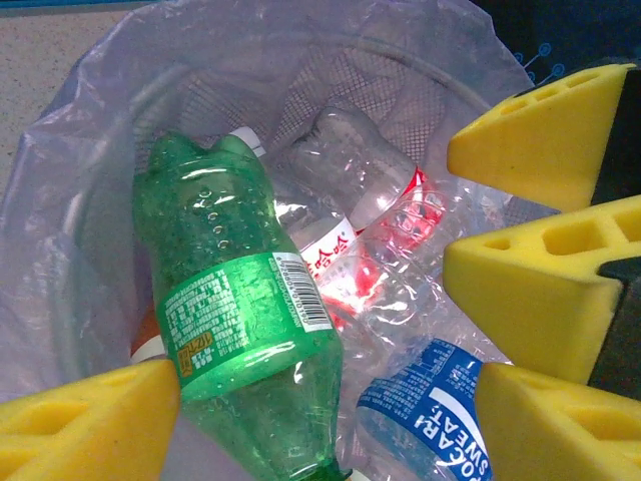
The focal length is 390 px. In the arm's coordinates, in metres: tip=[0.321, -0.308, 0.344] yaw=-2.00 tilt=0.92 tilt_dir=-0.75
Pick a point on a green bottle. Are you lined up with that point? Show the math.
Green bottle: at (252, 343)
Where the gripper would land if lowered vertically: (281, 386)
Error right in the picture ≈ -0.011 m
Error up in the picture ≈ 0.012 m
Picture right, in the arm's axes = (cos(yaw), sin(yaw)) = (cos(-2.00), sin(-2.00)) = (-0.416, -0.909)
Picture up, in the arm's axes = (-sin(yaw), cos(yaw)) = (0.909, -0.416)
Move = error right × picture right + error up × picture up = -0.011 × (-0.416, -0.909) + 0.012 × (0.909, -0.416) = (0.015, 0.005) m
Target = tip + move = (0.321, -0.308) + (0.015, 0.005) = (0.336, -0.303) m
Distance to move = √(0.015² + 0.005²) = 0.016 m
Lined up (within 0.02 m)? 0.016 < 0.02, so yes
